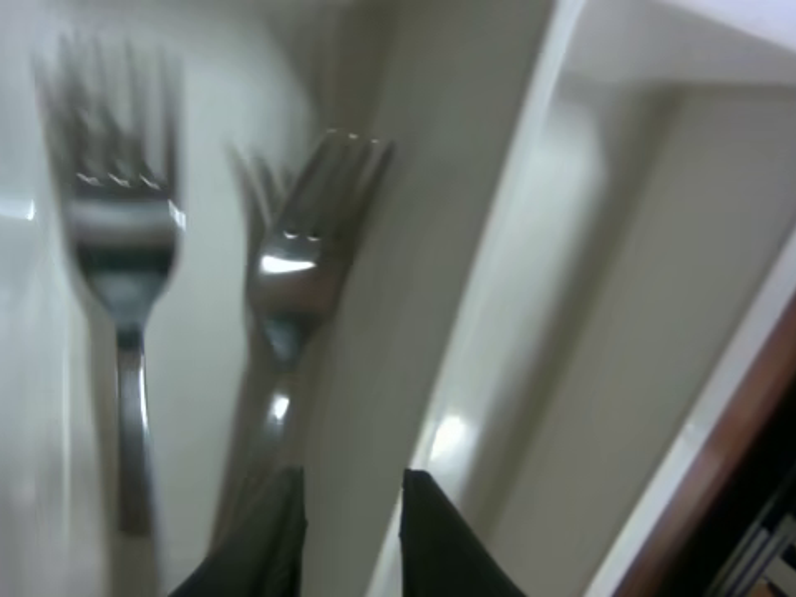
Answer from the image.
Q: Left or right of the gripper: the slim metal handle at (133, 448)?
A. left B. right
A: A
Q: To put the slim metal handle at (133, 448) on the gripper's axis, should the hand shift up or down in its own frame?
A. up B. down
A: B
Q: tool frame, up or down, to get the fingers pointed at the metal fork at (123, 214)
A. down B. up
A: B
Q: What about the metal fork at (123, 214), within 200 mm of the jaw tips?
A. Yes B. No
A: A
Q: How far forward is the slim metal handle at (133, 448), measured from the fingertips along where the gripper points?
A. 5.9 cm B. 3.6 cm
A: A
